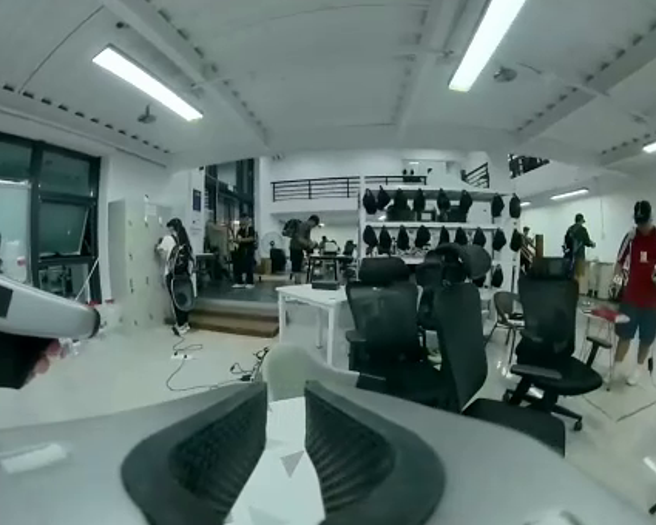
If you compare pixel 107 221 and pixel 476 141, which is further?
pixel 476 141

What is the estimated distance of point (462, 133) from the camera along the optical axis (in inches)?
122.14

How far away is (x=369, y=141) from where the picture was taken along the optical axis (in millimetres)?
3238

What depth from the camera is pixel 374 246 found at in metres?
2.669

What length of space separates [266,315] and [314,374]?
2.596 m

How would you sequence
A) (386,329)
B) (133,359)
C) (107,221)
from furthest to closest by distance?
(107,221) → (133,359) → (386,329)

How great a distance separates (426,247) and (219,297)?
3375 mm

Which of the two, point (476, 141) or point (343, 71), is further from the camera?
point (476, 141)

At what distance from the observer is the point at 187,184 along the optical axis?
3.981 metres

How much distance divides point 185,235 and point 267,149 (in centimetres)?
182.7

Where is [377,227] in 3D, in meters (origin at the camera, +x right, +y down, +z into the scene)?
(0.567, -0.394, 2.673)

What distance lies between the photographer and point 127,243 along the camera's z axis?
2291 mm

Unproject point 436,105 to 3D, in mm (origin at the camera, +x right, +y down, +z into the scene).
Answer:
(1403, -1928, 2561)

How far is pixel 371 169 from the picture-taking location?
22.794 ft

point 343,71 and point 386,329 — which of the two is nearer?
point 386,329

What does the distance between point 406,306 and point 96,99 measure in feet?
12.101

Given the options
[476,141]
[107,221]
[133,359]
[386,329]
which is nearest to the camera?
[386,329]

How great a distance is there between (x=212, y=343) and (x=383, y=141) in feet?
11.800

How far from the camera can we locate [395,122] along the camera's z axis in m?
2.953

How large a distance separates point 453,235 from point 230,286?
421.7cm

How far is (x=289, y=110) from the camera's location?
2.635m

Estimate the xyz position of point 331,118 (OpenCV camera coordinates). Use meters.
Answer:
(0.094, -1.945, 2.900)

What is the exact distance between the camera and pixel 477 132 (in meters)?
3.056
